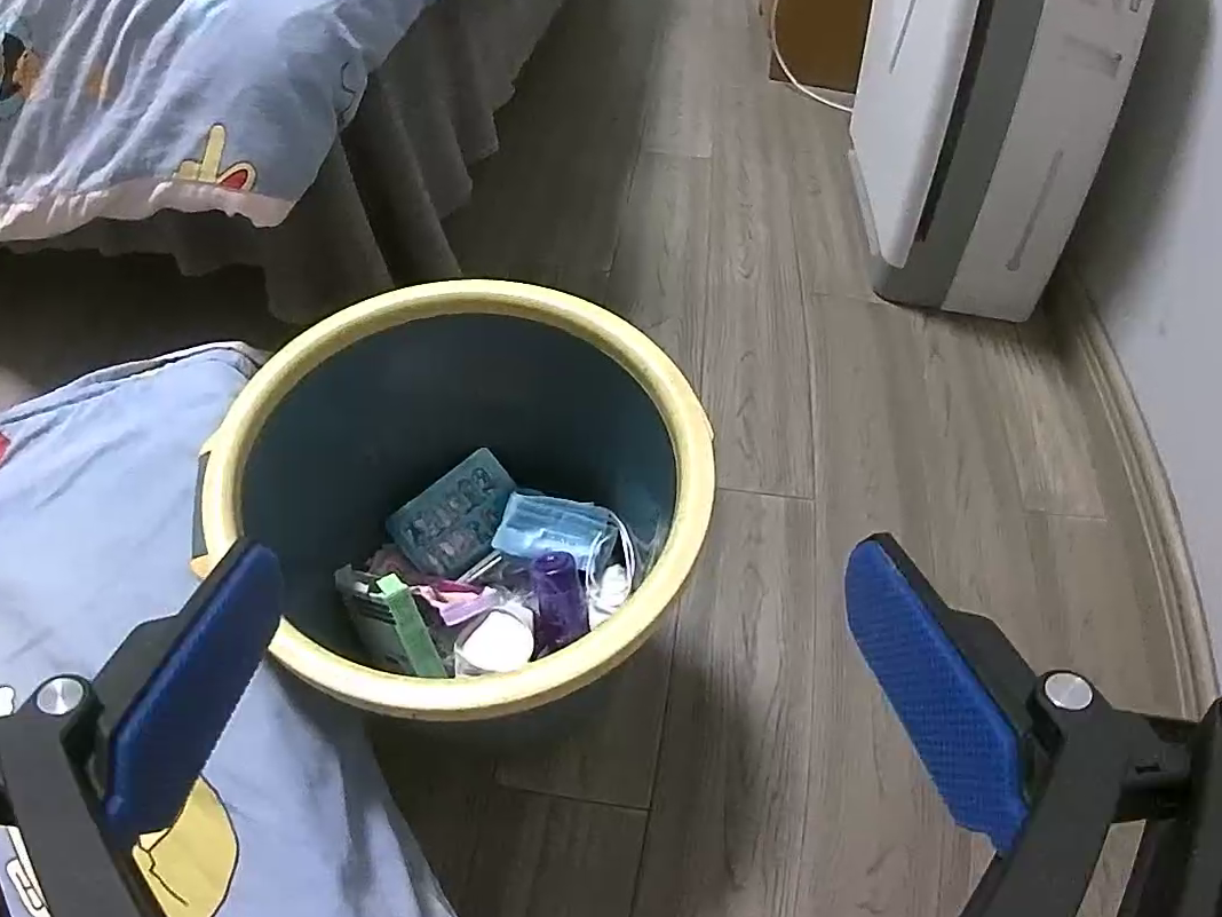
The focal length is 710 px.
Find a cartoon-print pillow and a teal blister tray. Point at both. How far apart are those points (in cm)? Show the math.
Cartoon-print pillow: at (36, 520), depth ≈ 33.8 cm
Teal blister tray: at (451, 503), depth ≈ 50.4 cm
Gap across the image ≈ 24.4 cm
Depth gap = 50.4 - 33.8 = 16.6 cm
Total distance = sqrt(gap across the image^2 + depth gap^2) = sqrt(24.4^2 + 16.6^2) = 29.5 cm
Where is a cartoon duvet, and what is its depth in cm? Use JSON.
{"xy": [90, 18], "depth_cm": 48.2}
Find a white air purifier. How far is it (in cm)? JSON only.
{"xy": [997, 63], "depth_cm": 57.5}
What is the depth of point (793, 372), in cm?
74.0
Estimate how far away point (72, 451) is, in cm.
37.0
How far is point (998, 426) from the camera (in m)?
0.675
